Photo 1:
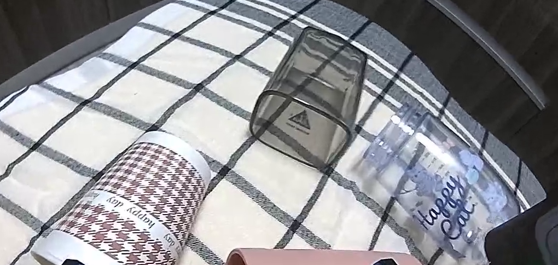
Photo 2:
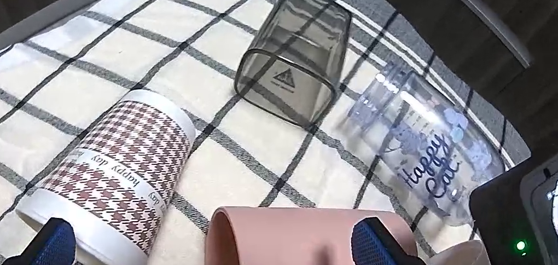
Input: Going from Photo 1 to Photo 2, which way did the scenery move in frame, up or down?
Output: up
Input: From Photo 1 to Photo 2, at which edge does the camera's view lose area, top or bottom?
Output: top
